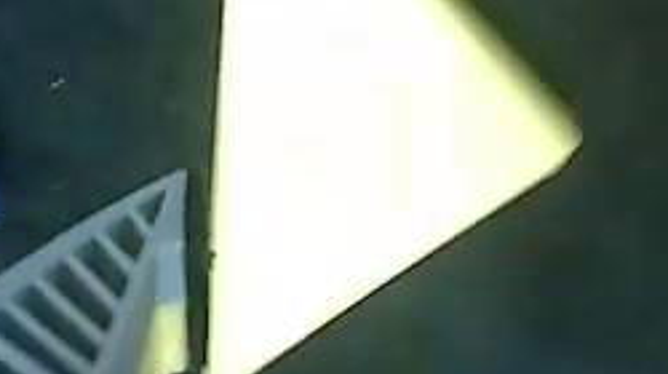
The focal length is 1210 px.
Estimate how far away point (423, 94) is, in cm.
16.7
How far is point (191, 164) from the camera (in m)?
0.175
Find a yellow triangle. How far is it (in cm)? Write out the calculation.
Pixel: (380, 121)
Endpoints: (221, 83), (560, 104)
Size in pixels = √((560 − 221)² + (104 − 83)²) = 340 px
Physical size ≈ 4.8 cm
Depth = focal length × physical size ÷ size in pixels = 1210 × 4.8 ÷ 340 = 17.1 cm
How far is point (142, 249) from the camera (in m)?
0.113
